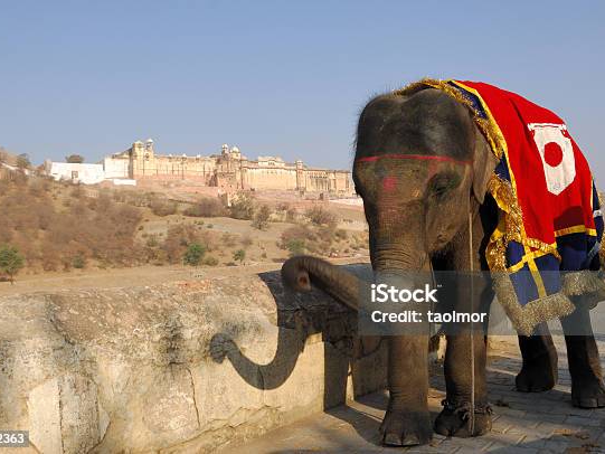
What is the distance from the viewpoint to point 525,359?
5.55 m

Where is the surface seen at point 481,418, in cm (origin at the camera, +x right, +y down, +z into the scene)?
(118, 127, 414)

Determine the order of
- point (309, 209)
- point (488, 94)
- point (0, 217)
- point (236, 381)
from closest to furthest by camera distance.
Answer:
point (236, 381) → point (488, 94) → point (0, 217) → point (309, 209)

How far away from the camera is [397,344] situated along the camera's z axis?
3947 millimetres

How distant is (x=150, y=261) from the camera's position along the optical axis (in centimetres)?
3657

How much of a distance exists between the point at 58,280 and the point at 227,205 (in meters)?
41.1

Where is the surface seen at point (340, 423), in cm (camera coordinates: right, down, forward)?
(27, 138, 442)

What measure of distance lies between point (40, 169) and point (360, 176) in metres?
68.8

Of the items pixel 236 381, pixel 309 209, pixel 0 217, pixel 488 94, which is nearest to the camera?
pixel 236 381

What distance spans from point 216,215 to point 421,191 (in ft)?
167

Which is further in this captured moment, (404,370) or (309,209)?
(309,209)

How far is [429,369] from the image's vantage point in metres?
6.06

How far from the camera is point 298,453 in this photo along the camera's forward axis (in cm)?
379

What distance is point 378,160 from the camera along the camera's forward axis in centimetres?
390

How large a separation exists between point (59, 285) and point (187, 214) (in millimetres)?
28236

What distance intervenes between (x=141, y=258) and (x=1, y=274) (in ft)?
26.9

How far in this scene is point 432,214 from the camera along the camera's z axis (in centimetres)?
393

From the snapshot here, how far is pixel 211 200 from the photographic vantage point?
194 feet

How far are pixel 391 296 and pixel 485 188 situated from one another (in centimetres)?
113

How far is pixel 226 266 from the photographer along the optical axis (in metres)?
34.1

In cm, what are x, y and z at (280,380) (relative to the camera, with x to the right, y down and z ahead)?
(-15, 105, 426)

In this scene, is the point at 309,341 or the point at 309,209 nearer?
the point at 309,341

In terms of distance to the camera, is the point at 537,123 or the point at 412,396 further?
the point at 537,123
